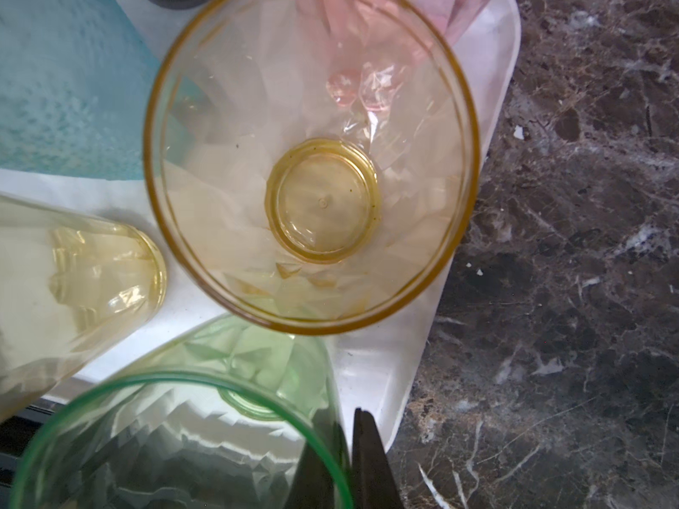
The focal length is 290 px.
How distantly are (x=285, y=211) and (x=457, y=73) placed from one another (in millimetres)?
108

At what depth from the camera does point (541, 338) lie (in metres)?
0.175

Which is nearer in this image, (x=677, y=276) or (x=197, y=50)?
(x=197, y=50)

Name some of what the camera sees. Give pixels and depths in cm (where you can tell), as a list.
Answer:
- cream tray (380,365): 16.7 cm
- amber glass (310,177)
- short green glass (183,440)
- yellow glass (47,272)

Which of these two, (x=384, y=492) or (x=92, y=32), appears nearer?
(x=384, y=492)

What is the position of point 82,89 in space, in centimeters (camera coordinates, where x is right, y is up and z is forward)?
(-7.7, 4.6, 8.7)

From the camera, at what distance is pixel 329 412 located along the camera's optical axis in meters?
0.087

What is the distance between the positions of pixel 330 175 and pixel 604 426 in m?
0.227

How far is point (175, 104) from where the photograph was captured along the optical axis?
7.3cm

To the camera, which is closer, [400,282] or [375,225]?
[400,282]

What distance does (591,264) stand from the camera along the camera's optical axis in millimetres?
174

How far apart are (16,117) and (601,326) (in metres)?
0.276

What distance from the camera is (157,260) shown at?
155mm

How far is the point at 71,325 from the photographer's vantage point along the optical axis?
0.096 m

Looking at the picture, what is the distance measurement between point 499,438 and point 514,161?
0.160m

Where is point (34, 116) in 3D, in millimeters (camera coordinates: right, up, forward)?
(-82, 35, 78)

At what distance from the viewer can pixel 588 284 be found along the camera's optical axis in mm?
175

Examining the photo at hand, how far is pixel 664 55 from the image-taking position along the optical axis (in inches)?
6.71
